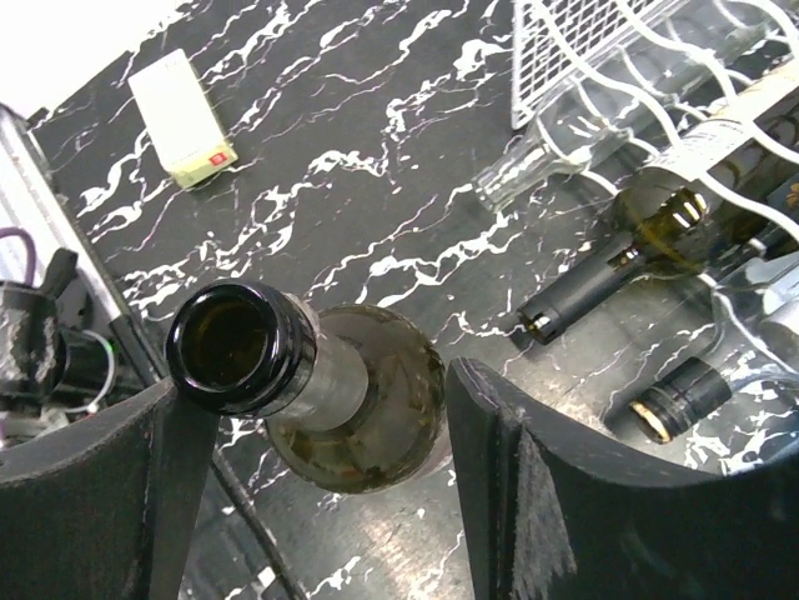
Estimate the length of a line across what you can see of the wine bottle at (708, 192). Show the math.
Physical size ≈ 6.6 cm
Edge pixels: (675, 148), (745, 241)
Size in pixels = √((745 − 675)² + (241 − 148)²) = 116 px
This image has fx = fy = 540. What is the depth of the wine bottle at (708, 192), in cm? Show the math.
Distance = focal length × physical size ÷ size in pixels = 540 × 6.6 ÷ 116 = 30.7 cm
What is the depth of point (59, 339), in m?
0.368
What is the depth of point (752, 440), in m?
0.332
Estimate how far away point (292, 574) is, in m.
0.374
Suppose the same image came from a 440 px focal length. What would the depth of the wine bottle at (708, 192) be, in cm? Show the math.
Distance = focal length × physical size ÷ size in pixels = 440 × 6.6 ÷ 116 = 25.0 cm
